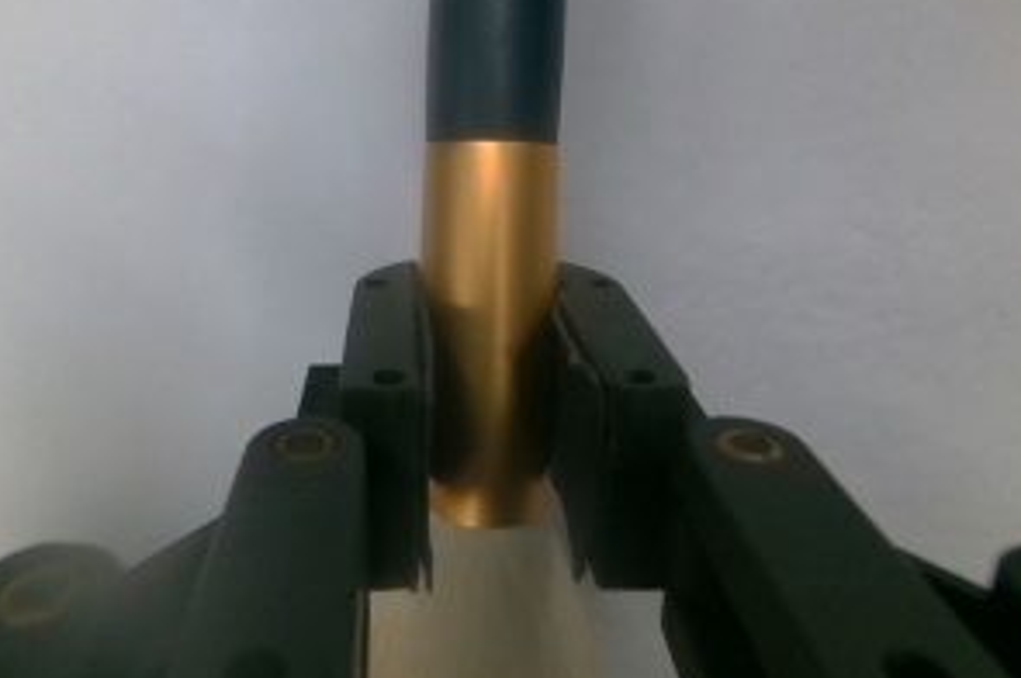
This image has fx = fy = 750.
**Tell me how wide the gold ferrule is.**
0.5 in

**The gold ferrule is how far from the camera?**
3.2 in

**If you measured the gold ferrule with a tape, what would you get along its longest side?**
1.7 in

